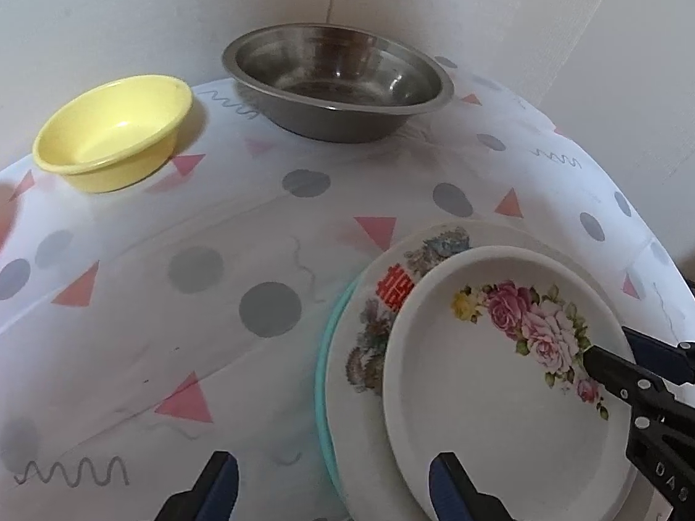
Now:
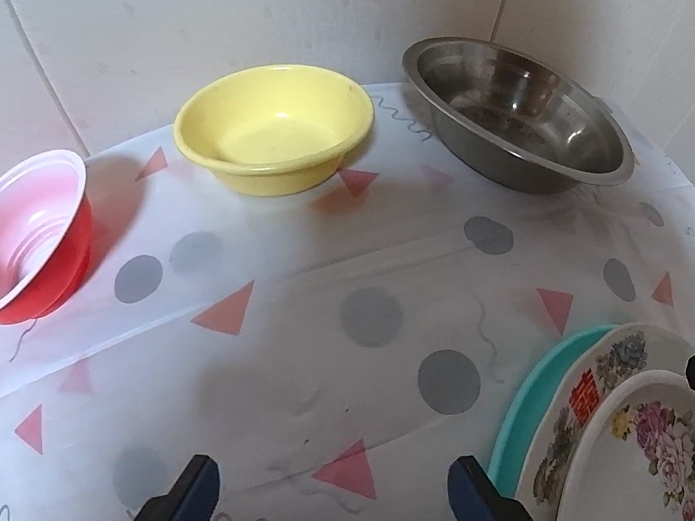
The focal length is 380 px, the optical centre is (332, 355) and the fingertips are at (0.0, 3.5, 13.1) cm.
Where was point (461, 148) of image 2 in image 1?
[281, 117]
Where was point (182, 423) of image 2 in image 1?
[46, 391]
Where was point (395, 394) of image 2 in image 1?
[220, 328]
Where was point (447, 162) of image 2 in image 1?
[270, 132]
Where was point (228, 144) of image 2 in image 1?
[80, 155]
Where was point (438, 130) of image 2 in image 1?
[262, 107]
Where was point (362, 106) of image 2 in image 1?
[184, 98]
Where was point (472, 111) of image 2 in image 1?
[300, 87]
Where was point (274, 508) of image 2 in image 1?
[125, 446]
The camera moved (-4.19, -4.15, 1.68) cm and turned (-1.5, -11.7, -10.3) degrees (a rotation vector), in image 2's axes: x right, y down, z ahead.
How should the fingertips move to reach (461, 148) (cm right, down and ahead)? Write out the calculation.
Same point in image 1: (281, 117)
Lens distortion: too large to triangulate
Depth by eye ≈ 20.0 cm
Right of the camera ≈ 8.0 cm
Down from the camera ≈ -12.8 cm
From the fingertips = (right, down, depth) - fingertips = (8.0, -12.8, 20.0) - (0.0, 3.5, 13.1) = (8.0, -16.3, 6.9) cm
Would the fingertips close on that exact spot? no
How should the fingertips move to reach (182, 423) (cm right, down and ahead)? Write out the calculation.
Same point in image 1: (46, 391)
Lens distortion: too large to triangulate
Depth by eye ≈ 16.1 cm
Right of the camera ≈ -6.8 cm
Down from the camera ≈ 3.1 cm
From the fingertips = (right, down, depth) - fingertips = (-6.8, 3.1, 16.1) - (0.0, 3.5, 13.1) = (-6.8, -0.4, 3.0) cm
Would the fingertips close on that exact spot? no
